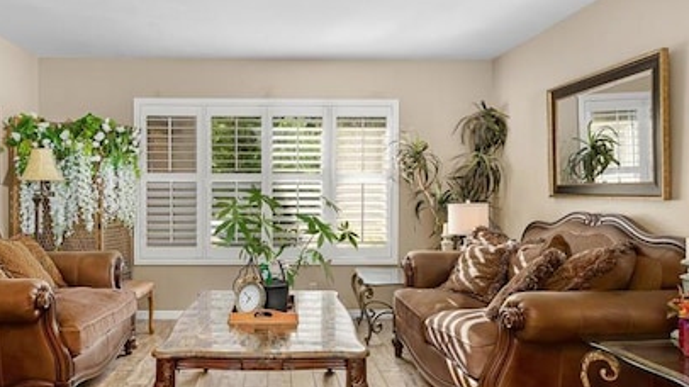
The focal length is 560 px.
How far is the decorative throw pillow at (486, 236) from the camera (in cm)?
422.5
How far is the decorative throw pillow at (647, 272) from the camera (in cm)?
287.1
